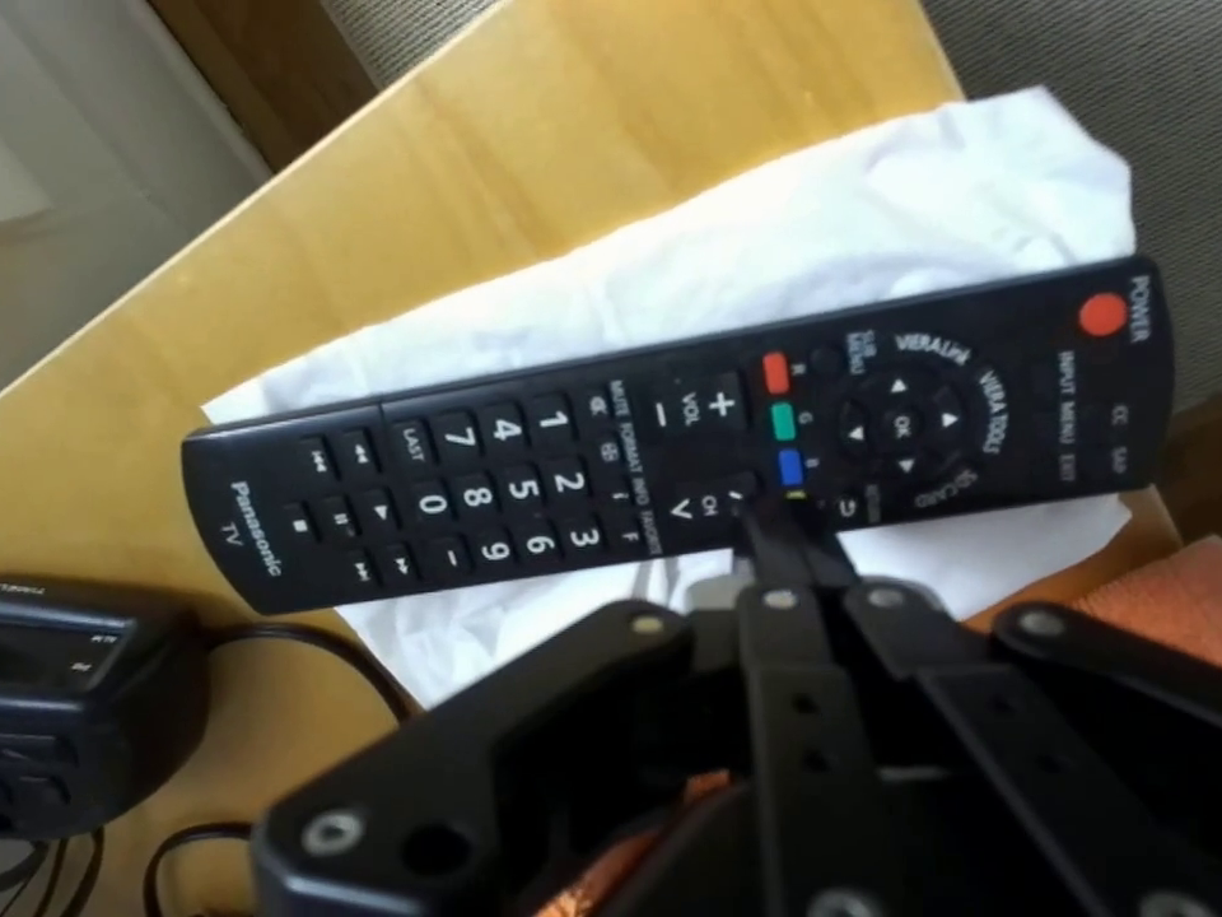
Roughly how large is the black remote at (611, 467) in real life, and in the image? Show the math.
Actual size ≈ 21.3 cm
Endpoints: (204, 541), (1171, 366)
Size in the image = √((1171 - 204)² + (541 - 366)²) = 983 px
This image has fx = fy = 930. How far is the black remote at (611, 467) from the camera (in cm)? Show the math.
Distance from the camera = focal length × actual size / size in the image = 930 × 21.3 / 983 = 20.2 cm
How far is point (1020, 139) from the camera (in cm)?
18.2
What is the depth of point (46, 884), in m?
0.310
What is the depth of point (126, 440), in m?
0.241
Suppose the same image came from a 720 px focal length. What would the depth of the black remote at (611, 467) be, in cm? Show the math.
Distance from the camera = focal length × actual size / size in the image = 720 × 21.3 / 983 = 15.6 cm
